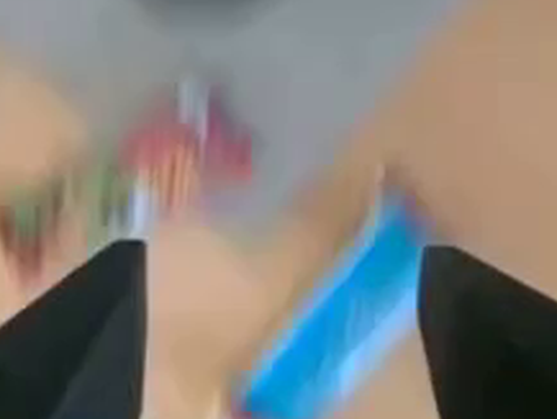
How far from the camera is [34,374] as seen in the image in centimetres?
6.7

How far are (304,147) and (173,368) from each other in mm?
121

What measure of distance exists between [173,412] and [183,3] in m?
0.18

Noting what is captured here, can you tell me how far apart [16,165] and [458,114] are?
0.17 m

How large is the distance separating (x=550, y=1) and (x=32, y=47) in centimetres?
17.8

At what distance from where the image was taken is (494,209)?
272mm

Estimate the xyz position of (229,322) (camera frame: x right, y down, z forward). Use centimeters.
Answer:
(-2.0, 4.3, 32.6)

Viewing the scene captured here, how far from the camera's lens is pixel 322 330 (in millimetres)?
313

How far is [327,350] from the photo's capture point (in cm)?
31.7

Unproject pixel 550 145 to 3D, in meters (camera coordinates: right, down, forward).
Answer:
(0.081, -0.020, 0.256)

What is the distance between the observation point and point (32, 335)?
0.07 m

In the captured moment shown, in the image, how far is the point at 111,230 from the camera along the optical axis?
0.32 metres

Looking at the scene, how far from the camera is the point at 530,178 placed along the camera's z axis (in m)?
0.26

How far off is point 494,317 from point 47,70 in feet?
0.81

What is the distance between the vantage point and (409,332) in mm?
303

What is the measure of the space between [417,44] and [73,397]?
0.673ft

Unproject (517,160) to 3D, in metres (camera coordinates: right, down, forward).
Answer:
(0.073, -0.015, 0.262)

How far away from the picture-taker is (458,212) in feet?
0.90
